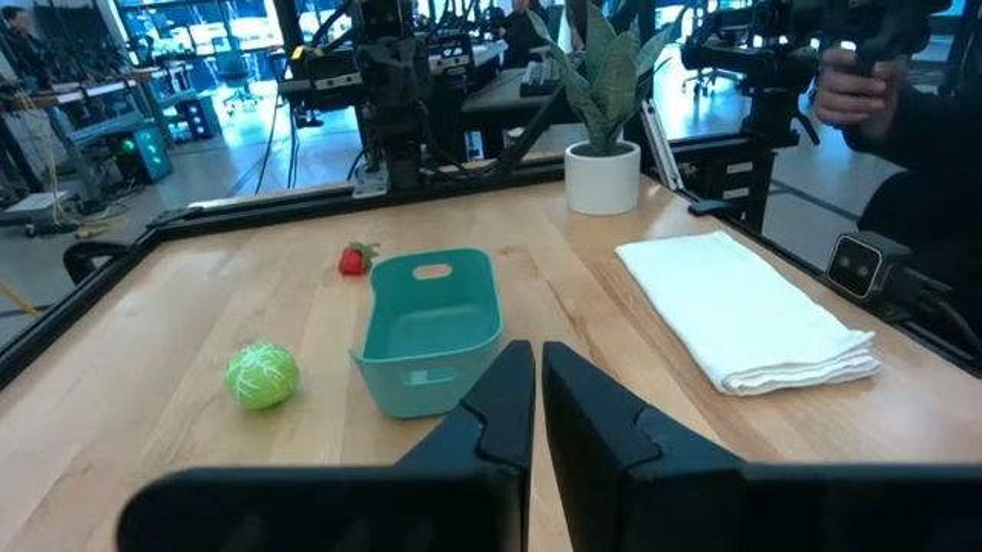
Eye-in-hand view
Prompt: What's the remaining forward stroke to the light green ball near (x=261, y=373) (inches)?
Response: Still 8.4 in.

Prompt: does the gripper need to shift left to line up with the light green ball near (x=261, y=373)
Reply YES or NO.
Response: YES

